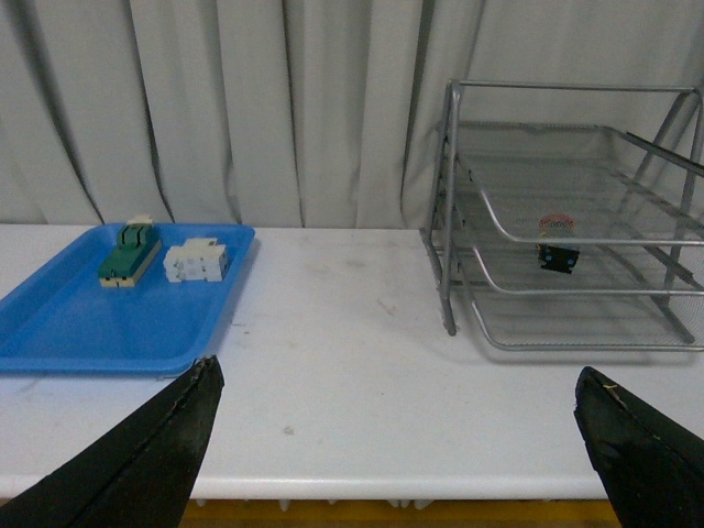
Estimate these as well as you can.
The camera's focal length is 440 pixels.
Operator: What distance is the green-and-beige component near (128,251) from the camera at in cm? Round it.
Robot: The depth is 64 centimeters.
Operator: width of the white terminal block near (196,263) in cm? Round it.
Robot: I'd estimate 9 centimeters.
Operator: From where this photo was taken, how far away is the white terminal block near (196,263) in cm? Round it.
Robot: It's about 61 centimeters away.
